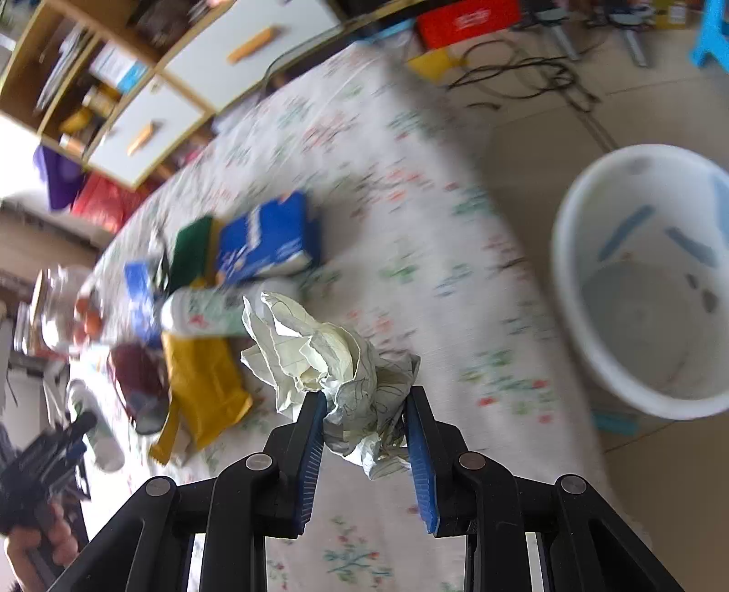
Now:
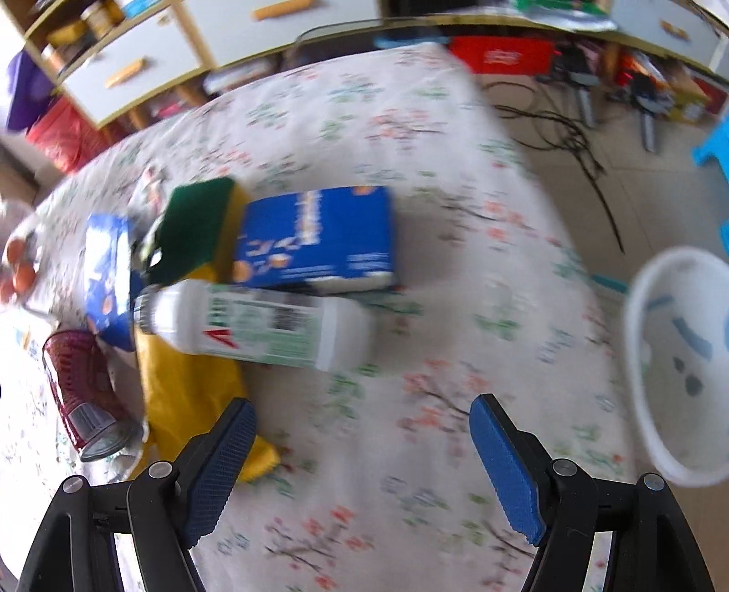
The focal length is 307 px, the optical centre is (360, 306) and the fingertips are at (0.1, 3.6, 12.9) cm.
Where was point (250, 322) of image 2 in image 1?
[213, 308]
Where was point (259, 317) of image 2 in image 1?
[218, 303]
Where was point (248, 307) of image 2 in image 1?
[211, 299]
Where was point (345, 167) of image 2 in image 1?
[289, 180]
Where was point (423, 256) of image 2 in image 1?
[340, 233]
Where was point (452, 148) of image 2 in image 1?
[363, 135]
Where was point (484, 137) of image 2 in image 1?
[390, 116]
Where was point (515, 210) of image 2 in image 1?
[414, 171]
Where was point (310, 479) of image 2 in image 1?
[280, 419]
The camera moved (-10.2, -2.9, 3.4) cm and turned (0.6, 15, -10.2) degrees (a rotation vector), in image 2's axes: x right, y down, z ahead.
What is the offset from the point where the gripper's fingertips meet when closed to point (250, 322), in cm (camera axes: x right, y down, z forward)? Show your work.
Same point in image 1: (213, 308)
Lens distortion: too large to triangulate
Depth ≈ 14.9 cm
Right of the camera ≈ -5.6 cm
Down from the camera ≈ 0.8 cm
Offset = (right, down, depth) - fingertips = (-5.6, 0.8, 14.9) - (0.1, 3.6, 12.9) = (-5.7, -2.8, 2.0) cm
Between the fingers? no
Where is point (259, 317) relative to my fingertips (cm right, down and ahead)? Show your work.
Same point in image 1: (218, 303)
Lens distortion: too large to triangulate
Depth ≈ 15.0 cm
Right of the camera ≈ -5.1 cm
Down from the camera ≈ 0.5 cm
Offset = (right, down, depth) - fingertips = (-5.1, 0.5, 15.0) - (0.1, 3.6, 12.9) = (-5.2, -3.1, 2.1) cm
Between the fingers? no
